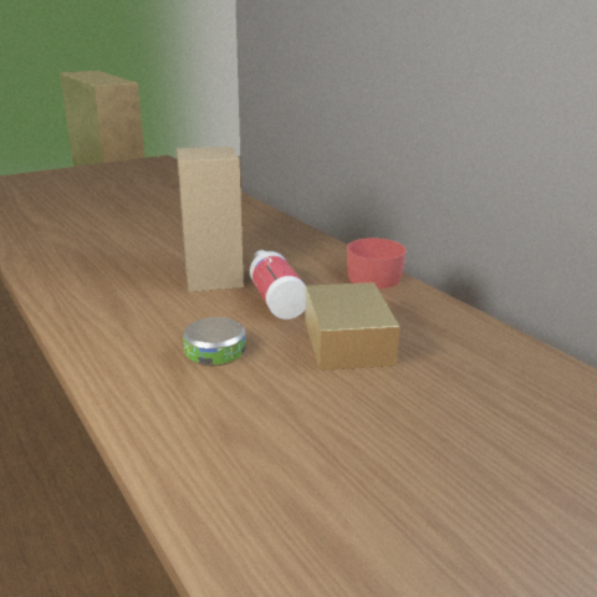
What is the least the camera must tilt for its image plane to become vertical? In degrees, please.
26

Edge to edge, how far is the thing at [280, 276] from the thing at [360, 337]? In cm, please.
1.7

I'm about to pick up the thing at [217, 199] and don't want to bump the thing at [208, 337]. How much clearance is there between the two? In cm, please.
16.4

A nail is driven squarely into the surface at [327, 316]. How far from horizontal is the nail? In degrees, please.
90

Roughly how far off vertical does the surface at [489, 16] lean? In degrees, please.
0

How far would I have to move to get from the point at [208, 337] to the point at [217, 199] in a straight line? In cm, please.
26.1

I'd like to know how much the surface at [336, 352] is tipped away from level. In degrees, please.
90

